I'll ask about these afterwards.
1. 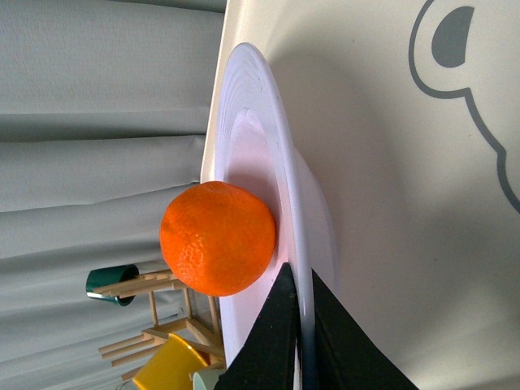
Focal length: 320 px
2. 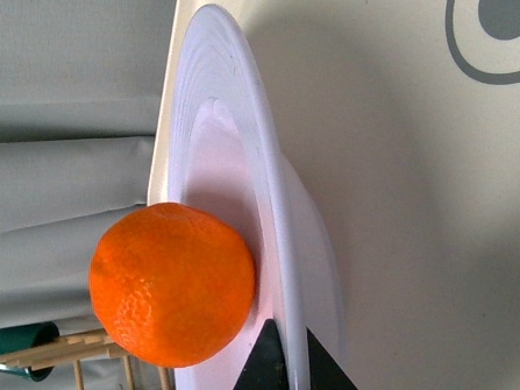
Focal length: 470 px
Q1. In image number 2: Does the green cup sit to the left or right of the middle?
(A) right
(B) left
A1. (B)

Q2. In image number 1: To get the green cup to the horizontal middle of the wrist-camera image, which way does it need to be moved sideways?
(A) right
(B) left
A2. (A)

